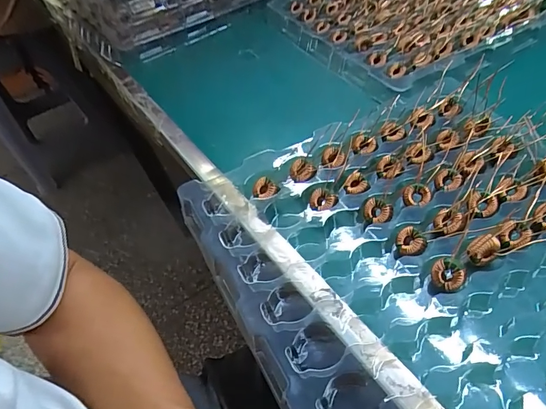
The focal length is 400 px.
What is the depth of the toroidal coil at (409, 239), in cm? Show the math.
Opposite edges: (394, 242), (427, 242)
Real size ≈ 2.3 cm
Size in pixels = 427 - 394 = 33 px
Distance = focal length * real size / size in pixels = 400 * 2.3 / 33 = 27.9 cm
